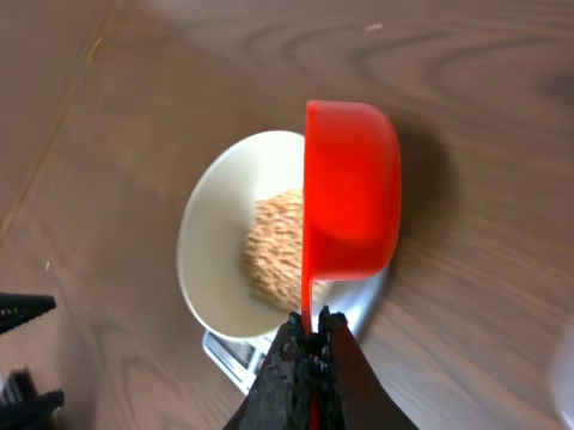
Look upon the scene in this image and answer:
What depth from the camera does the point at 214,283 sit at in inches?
13.96

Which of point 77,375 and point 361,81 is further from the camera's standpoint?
point 77,375

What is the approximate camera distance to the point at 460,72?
1.132 ft

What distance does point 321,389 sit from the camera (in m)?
0.070

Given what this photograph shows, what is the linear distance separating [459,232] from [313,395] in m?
0.277

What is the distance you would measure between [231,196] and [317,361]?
30.6 cm

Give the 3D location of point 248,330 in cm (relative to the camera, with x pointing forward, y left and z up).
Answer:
(30.3, 3.0, -8.9)

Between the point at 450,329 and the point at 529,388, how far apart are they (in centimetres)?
6.3

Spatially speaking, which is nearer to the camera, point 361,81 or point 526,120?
point 526,120

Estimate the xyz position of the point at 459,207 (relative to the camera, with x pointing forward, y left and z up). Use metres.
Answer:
(0.314, -0.143, 0.006)

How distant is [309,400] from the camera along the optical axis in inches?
2.61

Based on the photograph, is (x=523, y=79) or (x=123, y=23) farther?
(x=123, y=23)

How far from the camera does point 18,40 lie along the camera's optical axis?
0.793 m

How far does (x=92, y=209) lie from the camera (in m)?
0.689

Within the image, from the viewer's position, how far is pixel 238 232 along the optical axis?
385 mm

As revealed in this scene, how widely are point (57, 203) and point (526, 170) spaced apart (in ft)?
2.631

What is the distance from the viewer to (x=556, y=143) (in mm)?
283
